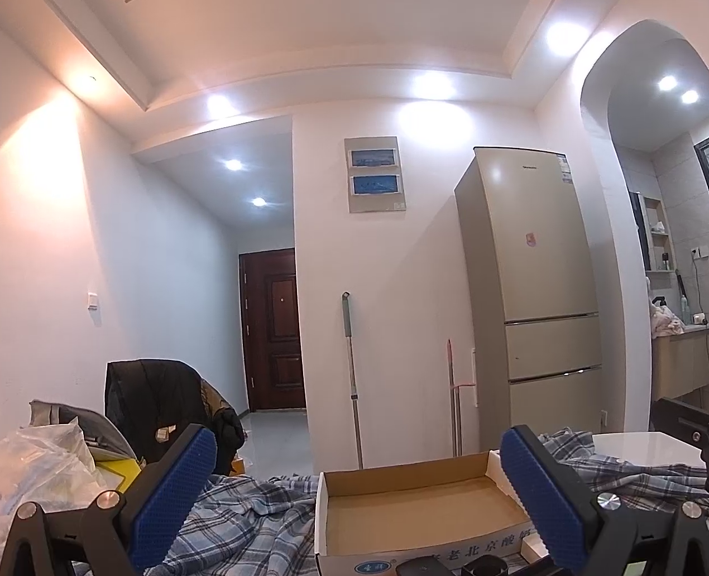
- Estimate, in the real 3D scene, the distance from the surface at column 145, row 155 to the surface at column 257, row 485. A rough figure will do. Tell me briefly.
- I get 2.6 metres.
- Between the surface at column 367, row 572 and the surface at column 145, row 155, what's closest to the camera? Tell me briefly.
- Should be the surface at column 367, row 572.
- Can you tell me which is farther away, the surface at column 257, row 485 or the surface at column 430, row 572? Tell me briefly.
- That would be the surface at column 257, row 485.
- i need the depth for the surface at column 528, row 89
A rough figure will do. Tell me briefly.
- It's about 1.8 metres away.
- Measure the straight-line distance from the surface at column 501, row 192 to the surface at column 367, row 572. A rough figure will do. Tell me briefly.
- Close to 1.5 metres.
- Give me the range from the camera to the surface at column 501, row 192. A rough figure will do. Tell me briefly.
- It's roughly 1.4 metres from the lens.
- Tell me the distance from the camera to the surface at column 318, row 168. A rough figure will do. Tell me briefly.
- 2.0 metres.
